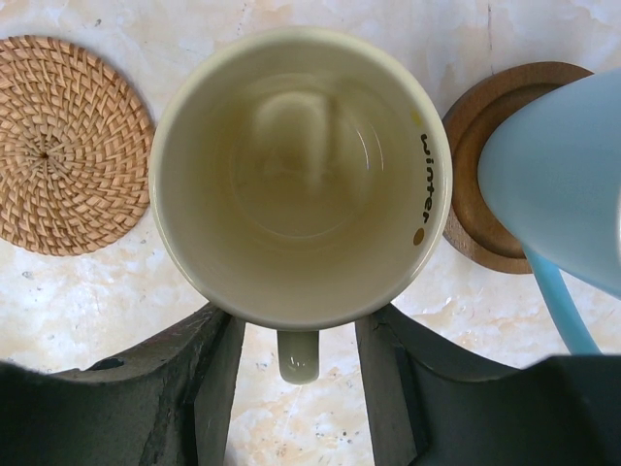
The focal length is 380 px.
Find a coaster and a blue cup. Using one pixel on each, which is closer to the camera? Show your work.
Coaster: pixel (76, 128), depth ≈ 18.6 cm
Blue cup: pixel (550, 162), depth ≈ 12.7 cm
Depths: 12.7 < 18.6
Closer to the camera: blue cup
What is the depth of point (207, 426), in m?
0.090
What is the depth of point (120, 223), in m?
0.199
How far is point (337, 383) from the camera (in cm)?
23.1
